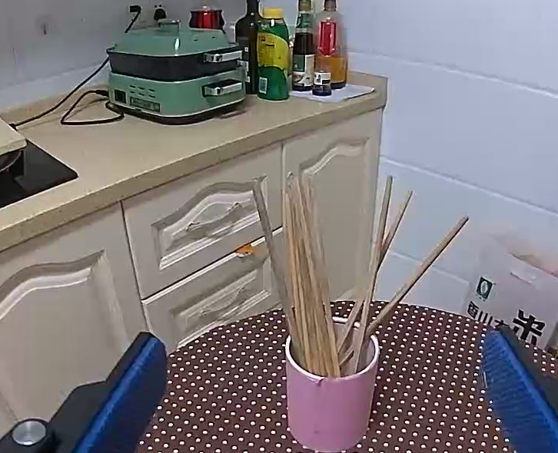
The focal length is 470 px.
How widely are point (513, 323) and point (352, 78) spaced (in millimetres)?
795

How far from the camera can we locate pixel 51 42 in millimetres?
1058

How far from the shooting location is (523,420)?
88 mm

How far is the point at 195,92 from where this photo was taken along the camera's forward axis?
37.98 inches

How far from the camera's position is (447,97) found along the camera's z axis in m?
1.114

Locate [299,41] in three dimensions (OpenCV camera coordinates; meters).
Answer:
(0.048, -0.488, 1.197)

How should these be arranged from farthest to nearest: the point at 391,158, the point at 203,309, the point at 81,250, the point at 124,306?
the point at 391,158
the point at 203,309
the point at 124,306
the point at 81,250

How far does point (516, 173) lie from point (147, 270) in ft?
2.847

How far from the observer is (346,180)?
124.6cm

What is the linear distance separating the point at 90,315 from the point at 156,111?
1.482 feet

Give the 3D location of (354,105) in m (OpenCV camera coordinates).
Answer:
(0.187, -0.304, 1.160)

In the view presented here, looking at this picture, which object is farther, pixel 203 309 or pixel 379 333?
pixel 203 309

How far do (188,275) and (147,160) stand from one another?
0.827 feet

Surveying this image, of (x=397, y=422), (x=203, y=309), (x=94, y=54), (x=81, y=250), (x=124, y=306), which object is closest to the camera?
(x=397, y=422)

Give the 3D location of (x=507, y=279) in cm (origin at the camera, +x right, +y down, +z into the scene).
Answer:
(52.5, 12.7, 101.0)

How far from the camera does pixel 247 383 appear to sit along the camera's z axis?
49.2cm

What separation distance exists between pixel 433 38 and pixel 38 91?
40.05 inches

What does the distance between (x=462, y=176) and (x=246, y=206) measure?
22.46 inches

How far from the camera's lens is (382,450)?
0.408 meters

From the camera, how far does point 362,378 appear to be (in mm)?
368

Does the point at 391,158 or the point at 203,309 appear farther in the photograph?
the point at 391,158

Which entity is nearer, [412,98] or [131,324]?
[131,324]

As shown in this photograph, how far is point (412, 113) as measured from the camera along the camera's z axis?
3.948ft
